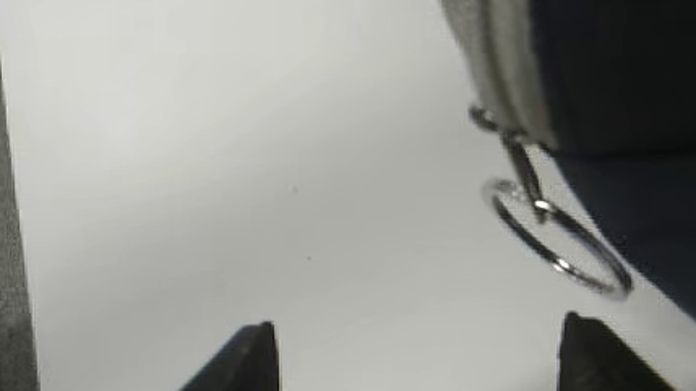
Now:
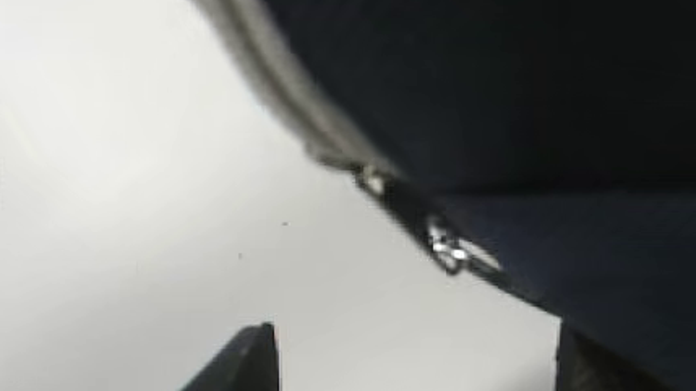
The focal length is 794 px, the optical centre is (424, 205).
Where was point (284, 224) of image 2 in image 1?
[333, 170]
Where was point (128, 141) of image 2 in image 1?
[174, 80]
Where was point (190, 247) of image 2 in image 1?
[239, 185]
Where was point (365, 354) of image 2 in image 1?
[413, 294]
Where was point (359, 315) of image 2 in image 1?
[407, 258]
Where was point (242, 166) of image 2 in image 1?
[291, 112]
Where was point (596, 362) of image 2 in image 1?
on the gripper
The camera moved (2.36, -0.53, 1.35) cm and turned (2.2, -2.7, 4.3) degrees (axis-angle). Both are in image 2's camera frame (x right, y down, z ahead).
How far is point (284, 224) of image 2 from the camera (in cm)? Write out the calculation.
Match in image 1: (333, 170)
Lens distortion: small
Corrected for the turn = (333, 170) rotated by (-2.2, 2.7, -4.3) degrees = (370, 206)
Disparity in x = 370 - 284 = 86 px
Pixels from centre = 370 - 424 = -54 px
Depth = (focal length * move right - pixels from centre * move ahead) / disparity = (794 * 2.36 - (-54) * 1.35) / 86 = (1873.84 - (-72.9)) / 86 = 1946.74 / 86 = 22.6 cm
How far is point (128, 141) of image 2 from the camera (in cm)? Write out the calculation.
Match in image 1: (174, 80)
Lens distortion: small
Corrected for the turn = (174, 80) rotated by (-2.2, 2.7, -4.3) degrees = (208, 130)
Disparity in x = 208 - 128 = 80 px
Pixels from centre = 208 - 424 = -216 px
Depth = (focal length * move right - pixels from centre * move ahead) / disparity = (794 * 2.36 - (-216) * 1.35) / 80 = (1873.84 - (-291.6)) / 80 = 2165.44 / 80 = 27.1 cm
